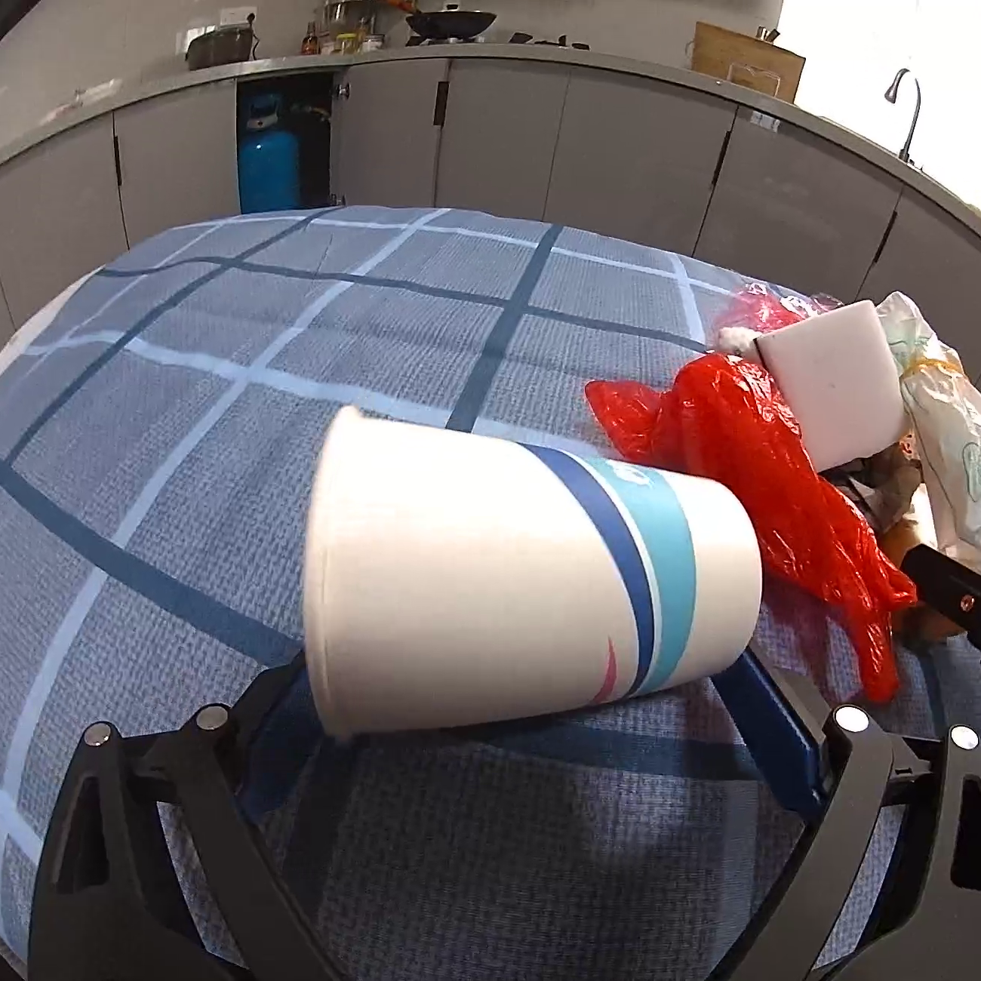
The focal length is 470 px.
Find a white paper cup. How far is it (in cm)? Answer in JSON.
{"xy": [529, 582], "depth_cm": 7.2}
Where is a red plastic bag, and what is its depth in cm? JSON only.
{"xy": [755, 468], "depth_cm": 12.7}
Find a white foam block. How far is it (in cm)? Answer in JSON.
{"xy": [838, 385], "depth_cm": 14.2}
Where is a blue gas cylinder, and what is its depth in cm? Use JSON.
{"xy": [269, 163], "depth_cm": 107.3}
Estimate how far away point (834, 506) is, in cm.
11.4
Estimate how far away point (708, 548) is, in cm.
8.6
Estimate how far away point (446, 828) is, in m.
0.087
